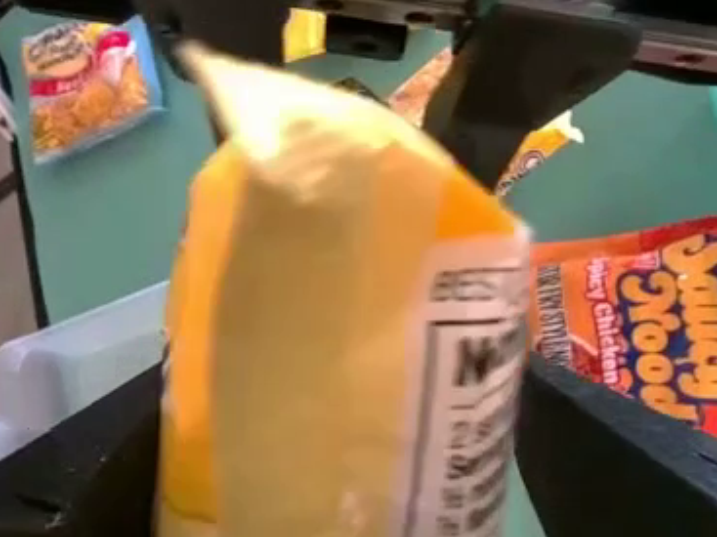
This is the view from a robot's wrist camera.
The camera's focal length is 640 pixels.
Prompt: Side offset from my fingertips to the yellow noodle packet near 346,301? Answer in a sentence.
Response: Measured left/right from the fingertips, the yellow noodle packet near 346,301 sits 0.007 meters left.

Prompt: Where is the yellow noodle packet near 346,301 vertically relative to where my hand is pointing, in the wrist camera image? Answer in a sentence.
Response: The gripper's vertical error to the yellow noodle packet near 346,301, expressed in its own frame, is 0.032 meters up.

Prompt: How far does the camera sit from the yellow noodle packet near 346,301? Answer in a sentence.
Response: The estimated depth of the yellow noodle packet near 346,301 from the camera is 0.063 meters.

